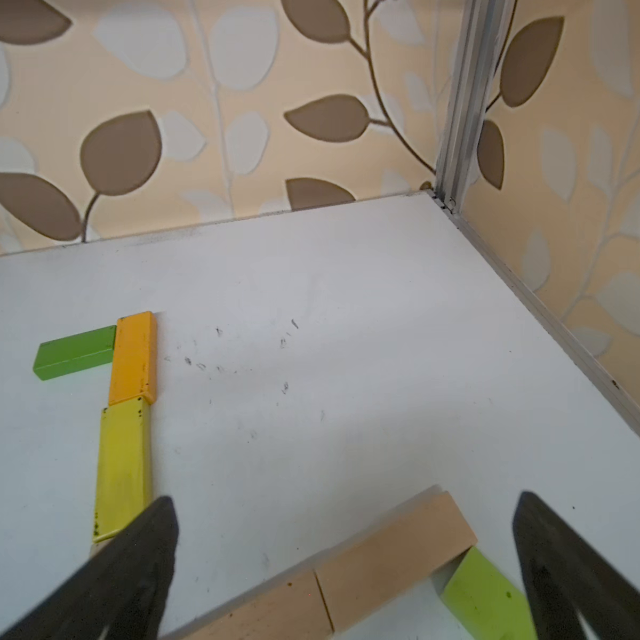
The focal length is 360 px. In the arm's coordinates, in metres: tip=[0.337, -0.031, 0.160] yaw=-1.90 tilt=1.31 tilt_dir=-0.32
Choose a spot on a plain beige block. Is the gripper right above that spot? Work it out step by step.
Plain beige block: at (426, 536)
Spot straight below the gripper: (346, 630)
Gap right in the image ≈ 0.048 m
Gap up in the image ≈ 0.041 m
Image right, in the arm's axes = (cos(yaw), sin(yaw)) = (cos(-1.90), sin(-1.90)) = (-0.323, -0.946)
Image up, in the arm's axes = (-sin(yaw), cos(yaw)) = (0.946, -0.323)
Move = gap right · image right + gap up · image up = 0.048 · (-0.323, -0.946) + 0.041 · (0.946, -0.323) = (0.023, -0.059) m
Goal = tip + move = (0.337, -0.031) + (0.023, -0.059) = (0.360, -0.090) m
Length of the move = √(0.023² + (-0.059)²) = 0.063 m
Lined up (within 0.02 m)? 0.063 ≥ 0.02, so no
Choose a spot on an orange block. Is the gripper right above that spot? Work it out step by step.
Orange block: at (134, 367)
Spot straight below the gripper: (346, 630)
Gap right in the image ≈ -0.171 m
Gap up in the image ≈ 0.155 m
Image right, in the arm's axes = (cos(yaw), sin(yaw)) = (cos(-1.90), sin(-1.90)) = (-0.323, -0.946)
Image up, in the arm's axes = (-sin(yaw), cos(yaw)) = (0.946, -0.323)
Move = gap right · image right + gap up · image up = -0.171 · (-0.323, -0.946) + 0.155 · (0.946, -0.323) = (0.202, 0.112) m
Goal = tip + move = (0.337, -0.031) + (0.202, 0.112) = (0.539, 0.081) m
Length of the move = √(0.202² + 0.112²) = 0.231 m
Lined up (within 0.02 m)? 0.231 ≥ 0.02, so no
